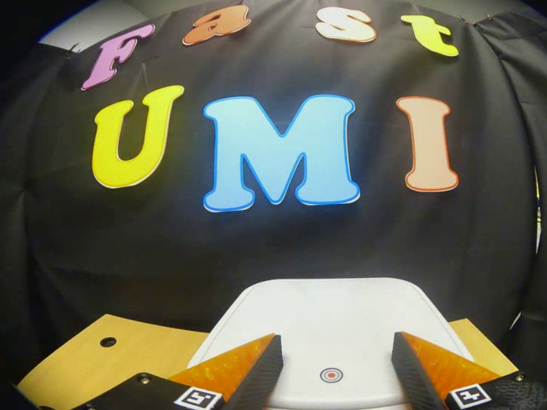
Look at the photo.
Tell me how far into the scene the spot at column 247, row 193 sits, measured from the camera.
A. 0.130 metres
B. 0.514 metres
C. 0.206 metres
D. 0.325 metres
B
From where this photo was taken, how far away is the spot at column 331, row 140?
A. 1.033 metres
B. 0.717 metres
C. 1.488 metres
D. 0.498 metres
D
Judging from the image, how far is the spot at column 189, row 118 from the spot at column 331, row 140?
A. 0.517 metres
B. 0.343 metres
B
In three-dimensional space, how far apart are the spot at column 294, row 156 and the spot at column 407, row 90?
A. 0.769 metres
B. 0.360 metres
B
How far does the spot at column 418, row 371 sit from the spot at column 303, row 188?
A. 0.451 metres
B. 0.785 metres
A
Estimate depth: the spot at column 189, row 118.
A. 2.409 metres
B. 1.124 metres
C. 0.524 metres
C
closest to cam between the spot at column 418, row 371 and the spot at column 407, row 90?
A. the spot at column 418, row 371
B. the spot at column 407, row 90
A
